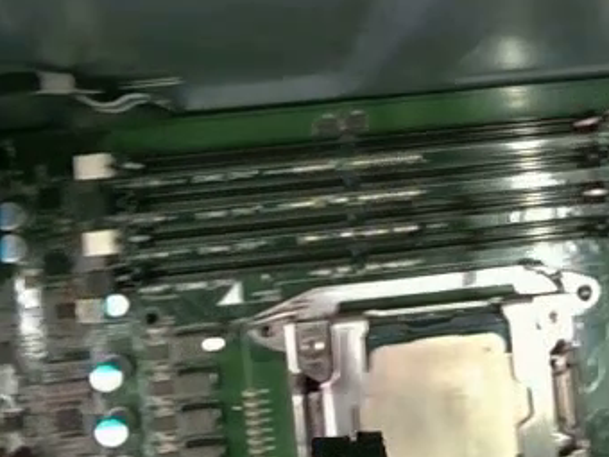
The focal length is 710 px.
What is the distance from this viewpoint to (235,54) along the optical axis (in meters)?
0.151

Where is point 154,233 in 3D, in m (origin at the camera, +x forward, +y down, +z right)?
(0.200, 0.001, -0.042)

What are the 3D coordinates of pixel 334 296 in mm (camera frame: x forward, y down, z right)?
(205, 19, 8)

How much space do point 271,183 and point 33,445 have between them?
100 millimetres

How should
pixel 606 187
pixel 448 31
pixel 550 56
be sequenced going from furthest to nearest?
pixel 606 187
pixel 550 56
pixel 448 31

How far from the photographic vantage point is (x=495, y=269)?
20.7 centimetres

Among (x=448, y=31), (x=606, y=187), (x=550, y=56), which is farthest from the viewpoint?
(x=606, y=187)

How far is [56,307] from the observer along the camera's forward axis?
0.203 m

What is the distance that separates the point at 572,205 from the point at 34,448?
0.554ft

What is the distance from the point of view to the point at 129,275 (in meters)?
0.192

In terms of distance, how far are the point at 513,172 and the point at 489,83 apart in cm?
2.7

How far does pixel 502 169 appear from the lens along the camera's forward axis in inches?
8.14

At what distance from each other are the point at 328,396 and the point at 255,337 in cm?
2.6

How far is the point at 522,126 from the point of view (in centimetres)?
20.7

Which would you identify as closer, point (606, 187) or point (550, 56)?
point (550, 56)

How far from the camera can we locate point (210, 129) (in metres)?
0.204

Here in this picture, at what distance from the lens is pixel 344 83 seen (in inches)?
7.28

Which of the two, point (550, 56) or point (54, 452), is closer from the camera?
point (550, 56)

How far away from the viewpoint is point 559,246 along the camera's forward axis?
20.9 cm

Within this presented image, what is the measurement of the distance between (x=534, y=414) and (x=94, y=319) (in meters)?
0.128

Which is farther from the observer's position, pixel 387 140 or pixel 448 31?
pixel 387 140

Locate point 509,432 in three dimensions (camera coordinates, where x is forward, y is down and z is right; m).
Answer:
(0.203, 0.057, 0.058)
